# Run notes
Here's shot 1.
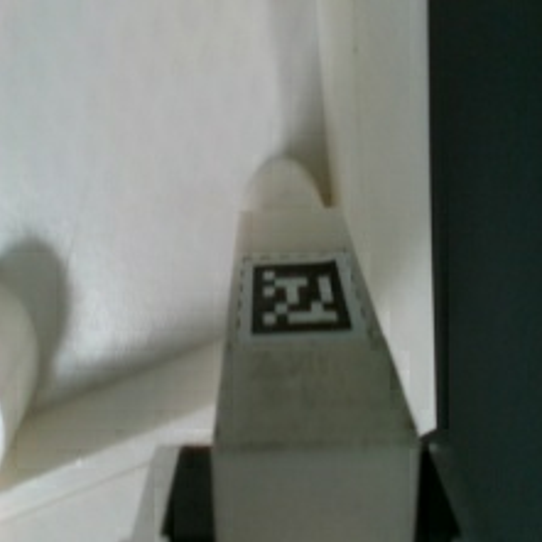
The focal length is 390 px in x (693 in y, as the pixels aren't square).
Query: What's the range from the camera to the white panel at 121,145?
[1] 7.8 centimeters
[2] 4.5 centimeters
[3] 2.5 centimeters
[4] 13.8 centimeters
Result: [4]
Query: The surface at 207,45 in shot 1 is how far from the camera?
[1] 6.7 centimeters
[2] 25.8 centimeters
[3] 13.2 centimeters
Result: [3]
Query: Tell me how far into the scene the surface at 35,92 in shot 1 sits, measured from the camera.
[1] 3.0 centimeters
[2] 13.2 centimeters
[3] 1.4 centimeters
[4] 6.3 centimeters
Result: [2]
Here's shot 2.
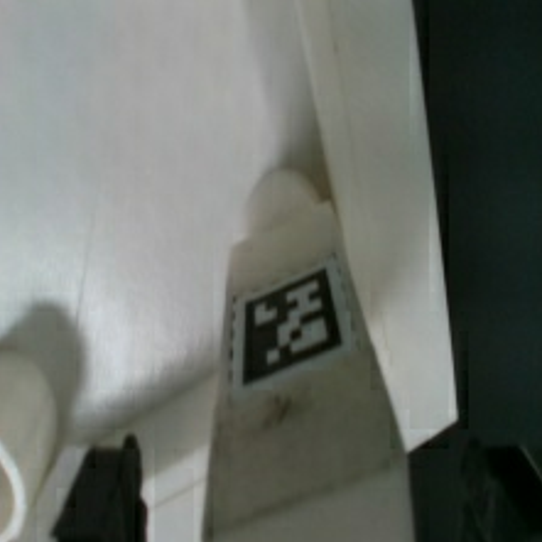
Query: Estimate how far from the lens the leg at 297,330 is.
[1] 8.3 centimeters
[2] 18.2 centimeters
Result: [1]
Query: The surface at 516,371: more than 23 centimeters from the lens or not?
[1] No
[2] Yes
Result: [1]
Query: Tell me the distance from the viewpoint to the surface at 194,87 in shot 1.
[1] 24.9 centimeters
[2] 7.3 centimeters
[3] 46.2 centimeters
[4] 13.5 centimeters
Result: [4]
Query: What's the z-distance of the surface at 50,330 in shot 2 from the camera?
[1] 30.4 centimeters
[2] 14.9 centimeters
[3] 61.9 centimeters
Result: [2]
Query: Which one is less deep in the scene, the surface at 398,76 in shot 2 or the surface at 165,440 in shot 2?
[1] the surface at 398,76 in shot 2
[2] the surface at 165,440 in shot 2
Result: [1]
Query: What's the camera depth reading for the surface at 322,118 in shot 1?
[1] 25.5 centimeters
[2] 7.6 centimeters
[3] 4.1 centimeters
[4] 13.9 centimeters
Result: [4]
